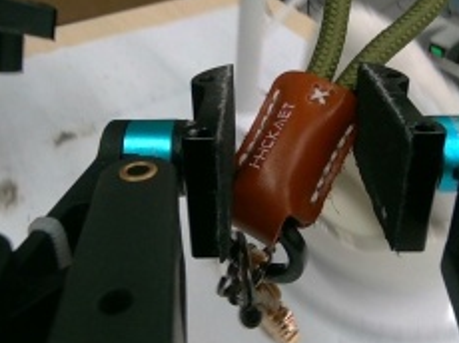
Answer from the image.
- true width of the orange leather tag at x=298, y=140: 1 inch.
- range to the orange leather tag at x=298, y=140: 4 inches.
